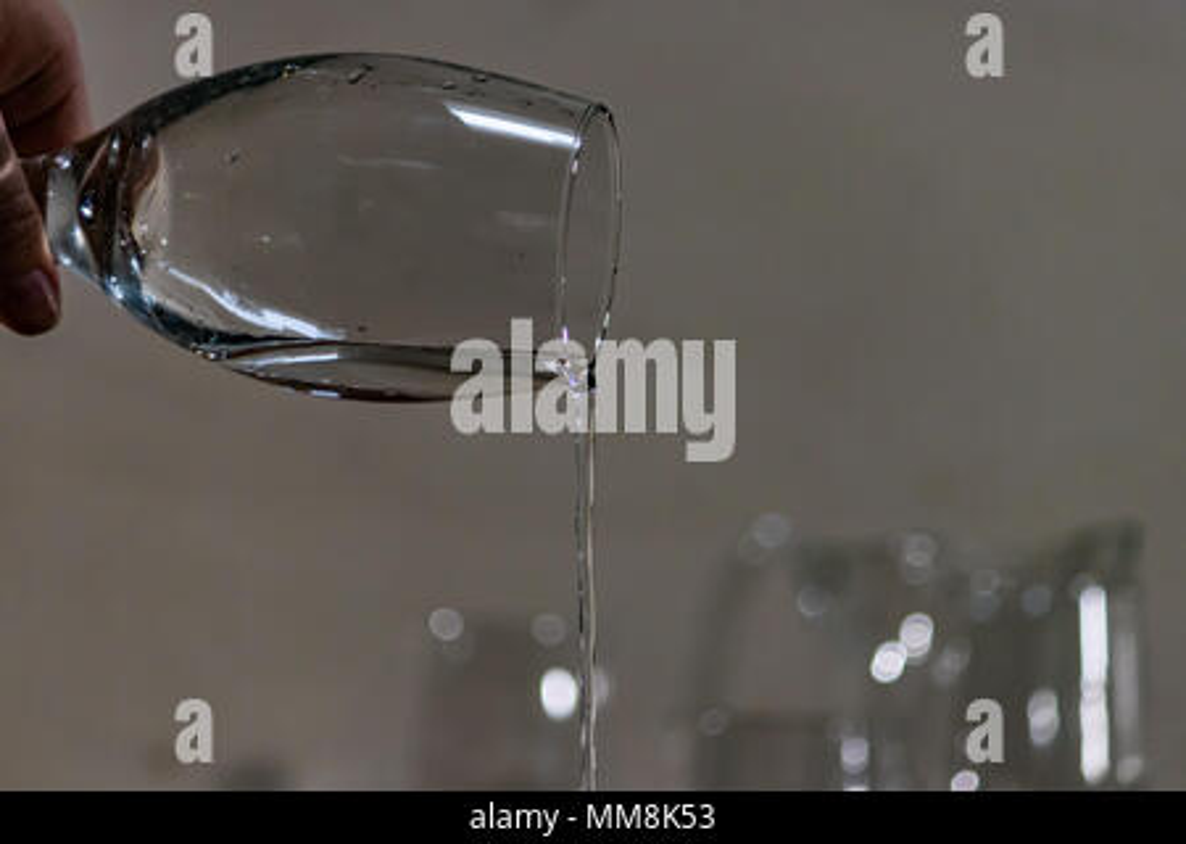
I'd like the distance from the camera to the wine glass at [346, 217]. No need to be exact.

555 mm

Work out how far the surface at [278, 272] is from the camera's viewpoint. No need to be exact.

556 mm

Straight-line distance, the wine glass at [346, 217] to the surface at [278, 272]? No need to be exact.

17 mm

